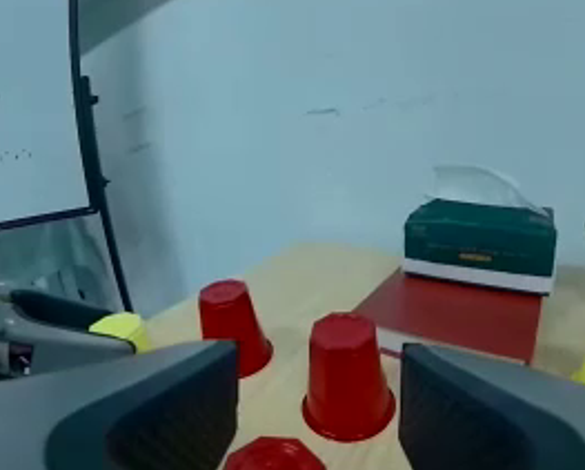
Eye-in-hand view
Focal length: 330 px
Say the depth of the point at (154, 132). 0.850 m
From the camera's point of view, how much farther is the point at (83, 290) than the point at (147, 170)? 0.365 m
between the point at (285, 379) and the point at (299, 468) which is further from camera The point at (285, 379)
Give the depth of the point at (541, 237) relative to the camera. 0.267 m
